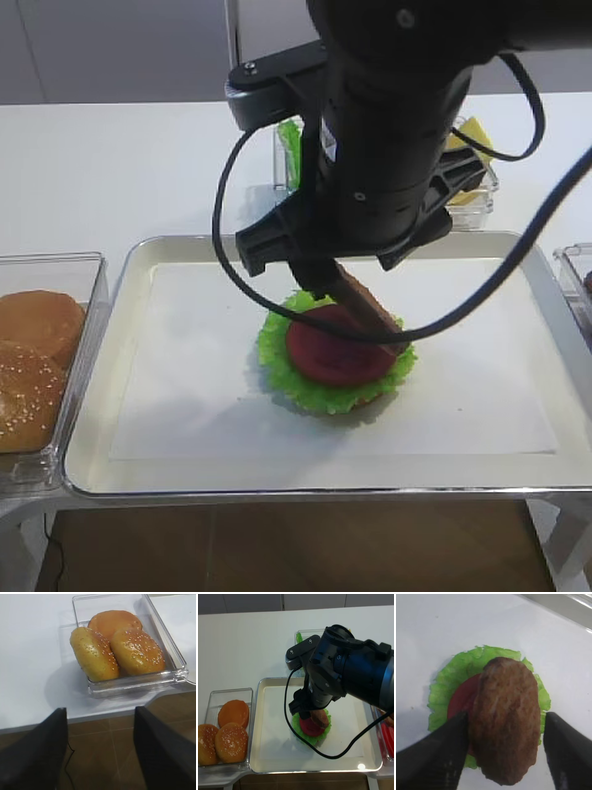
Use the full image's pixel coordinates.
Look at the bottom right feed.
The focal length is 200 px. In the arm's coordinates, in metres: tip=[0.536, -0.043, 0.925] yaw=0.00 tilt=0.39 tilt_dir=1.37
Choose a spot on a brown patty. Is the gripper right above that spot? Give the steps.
Brown patty: at (506, 716)
Spot straight below the gripper: (507, 726)
Gap right in the image ≈ -0.002 m
Gap up in the image ≈ 0.007 m
Image right, in the arm's axes = (cos(yaw), sin(yaw)) = (cos(0.00), sin(0.00)) = (1.000, 0.000)
Image up, in the arm's axes = (-sin(yaw), cos(yaw)) = (0.000, 1.000)
Move = gap right * image right + gap up * image up = -0.002 * (1.000, 0.000) + 0.007 * (0.000, 1.000) = (-0.002, 0.007) m
Goal = tip + move = (0.536, -0.043) + (-0.002, 0.007) = (0.534, -0.036) m
Length of the move = sqrt((-0.002)^2 + 0.007^2) = 0.007 m
Lined up (within 0.02 m)? 0.007 < 0.02, so yes
